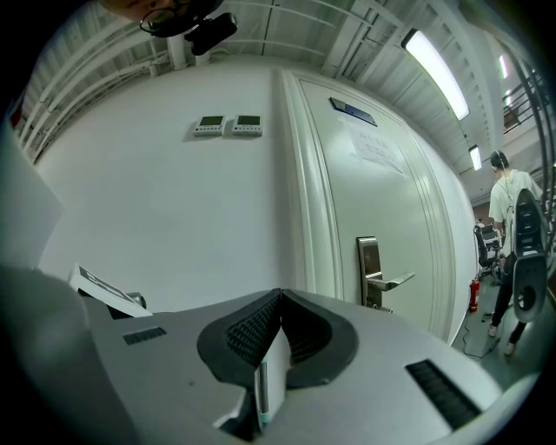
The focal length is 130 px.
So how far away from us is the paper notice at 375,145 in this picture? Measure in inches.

17.9

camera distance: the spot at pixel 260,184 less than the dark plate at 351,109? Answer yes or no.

Yes

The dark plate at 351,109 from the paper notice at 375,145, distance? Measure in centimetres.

24.7

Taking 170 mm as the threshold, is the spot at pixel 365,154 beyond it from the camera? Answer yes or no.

Yes

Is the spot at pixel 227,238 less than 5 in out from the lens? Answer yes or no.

No

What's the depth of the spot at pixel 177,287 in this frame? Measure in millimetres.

202

